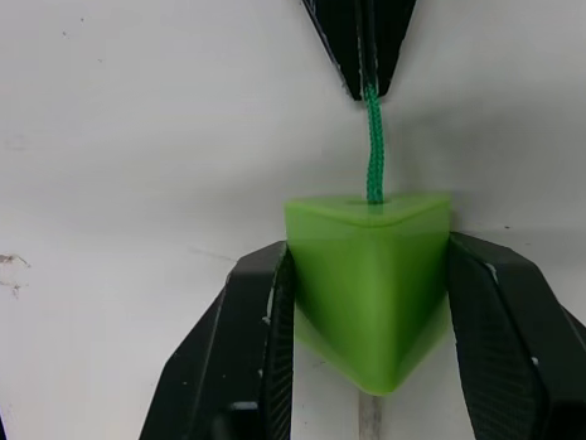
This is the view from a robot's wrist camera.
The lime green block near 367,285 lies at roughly 0.077 m from the camera.
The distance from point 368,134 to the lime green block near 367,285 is 0.037 m.
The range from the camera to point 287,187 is 0.105 m.
